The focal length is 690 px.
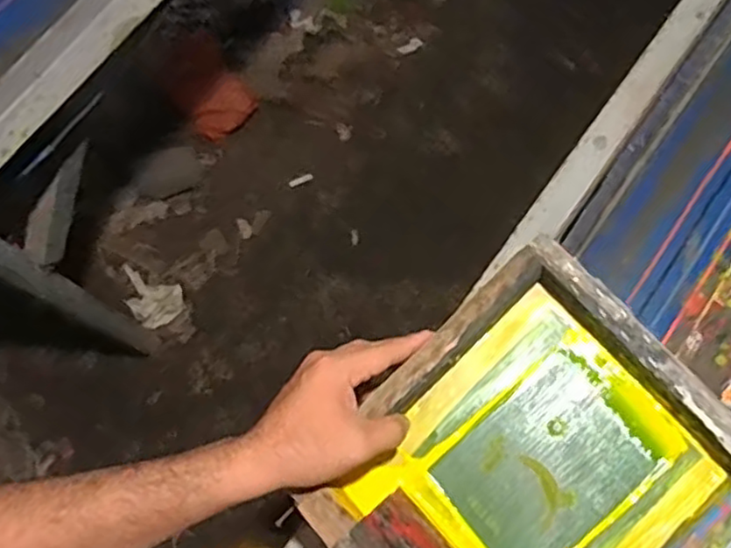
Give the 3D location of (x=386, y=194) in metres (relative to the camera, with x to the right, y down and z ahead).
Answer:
(0.054, -0.194, 1.696)

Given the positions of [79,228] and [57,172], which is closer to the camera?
[57,172]

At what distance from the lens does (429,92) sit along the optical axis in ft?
5.611

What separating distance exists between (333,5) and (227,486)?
160.8 centimetres

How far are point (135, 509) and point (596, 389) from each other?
1.134ft

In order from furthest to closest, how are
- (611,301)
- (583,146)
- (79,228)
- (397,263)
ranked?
1. (397,263)
2. (79,228)
3. (583,146)
4. (611,301)

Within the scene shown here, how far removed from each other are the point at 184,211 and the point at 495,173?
760mm

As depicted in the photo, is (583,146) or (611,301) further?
(583,146)

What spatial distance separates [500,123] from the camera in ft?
5.489

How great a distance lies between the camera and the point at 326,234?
169.4 cm

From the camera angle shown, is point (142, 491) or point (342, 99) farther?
point (342, 99)

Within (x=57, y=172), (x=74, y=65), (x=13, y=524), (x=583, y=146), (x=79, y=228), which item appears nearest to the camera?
(x=13, y=524)

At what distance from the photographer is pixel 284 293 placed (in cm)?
169.2

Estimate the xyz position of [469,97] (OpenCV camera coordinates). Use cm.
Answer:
(25.2, -42.4, 166.2)

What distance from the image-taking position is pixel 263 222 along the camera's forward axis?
1.673 meters

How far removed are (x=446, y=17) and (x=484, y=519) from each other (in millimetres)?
1567

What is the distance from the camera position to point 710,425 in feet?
1.581

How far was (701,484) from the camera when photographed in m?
0.504

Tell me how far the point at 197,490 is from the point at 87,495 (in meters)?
0.068

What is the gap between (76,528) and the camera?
443mm

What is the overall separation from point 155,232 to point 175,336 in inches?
10.30

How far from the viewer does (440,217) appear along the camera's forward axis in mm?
1747

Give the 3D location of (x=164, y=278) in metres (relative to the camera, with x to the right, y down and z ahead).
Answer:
(-0.464, 0.012, 1.627)
